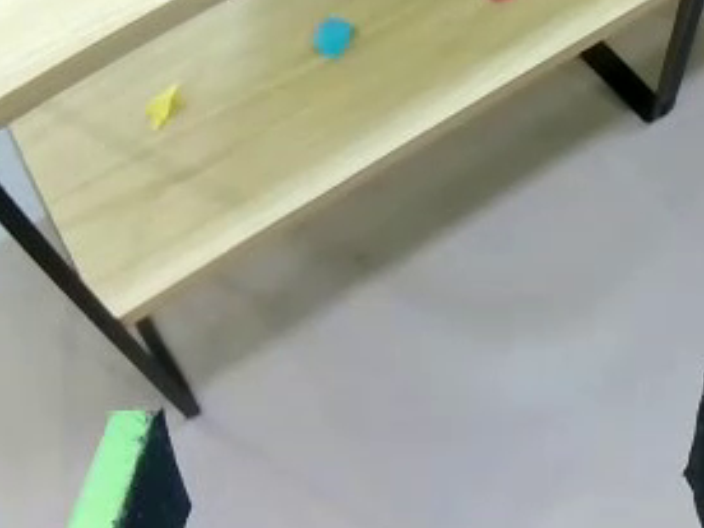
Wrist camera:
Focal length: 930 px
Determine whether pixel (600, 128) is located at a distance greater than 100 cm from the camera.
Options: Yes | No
No
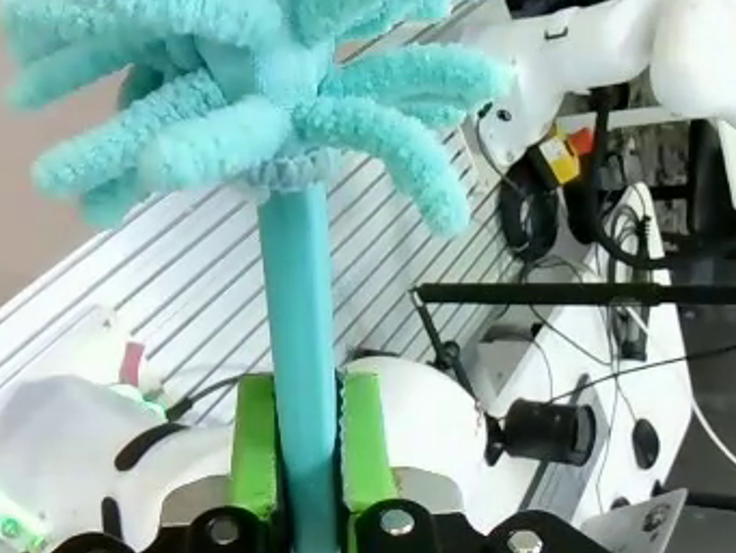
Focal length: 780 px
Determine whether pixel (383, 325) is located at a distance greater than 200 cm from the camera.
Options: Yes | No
No
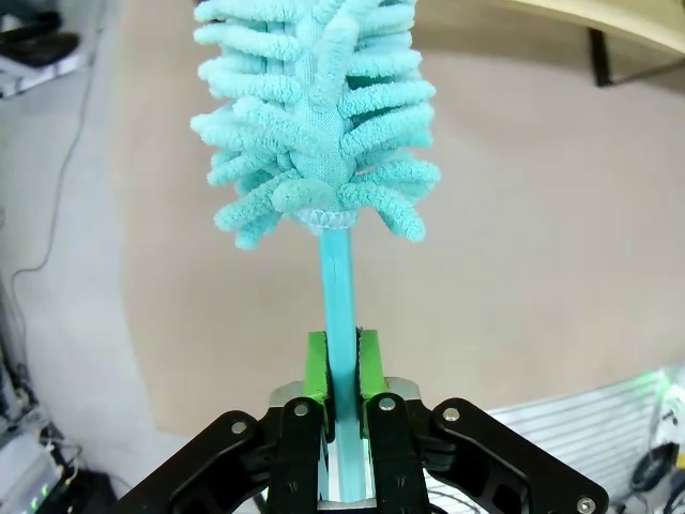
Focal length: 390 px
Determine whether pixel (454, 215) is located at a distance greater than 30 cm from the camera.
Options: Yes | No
Yes
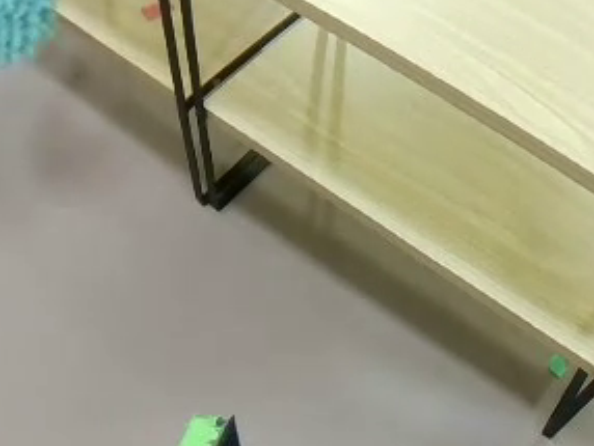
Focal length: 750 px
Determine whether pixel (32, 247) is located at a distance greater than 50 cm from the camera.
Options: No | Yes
Yes
